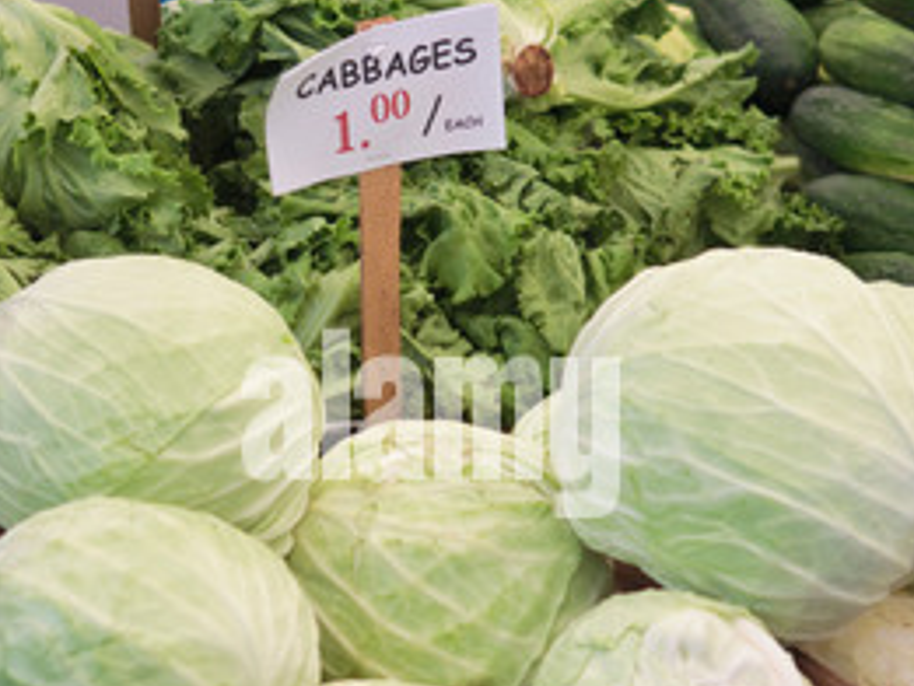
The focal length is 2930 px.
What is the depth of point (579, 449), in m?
1.37
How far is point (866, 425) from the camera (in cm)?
133.7
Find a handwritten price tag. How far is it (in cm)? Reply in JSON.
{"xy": [390, 99], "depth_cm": 148.5}
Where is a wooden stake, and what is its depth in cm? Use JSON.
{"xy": [379, 285], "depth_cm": 152.3}
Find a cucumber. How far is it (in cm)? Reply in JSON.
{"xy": [758, 29], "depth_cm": 188.7}
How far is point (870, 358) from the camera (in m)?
1.35
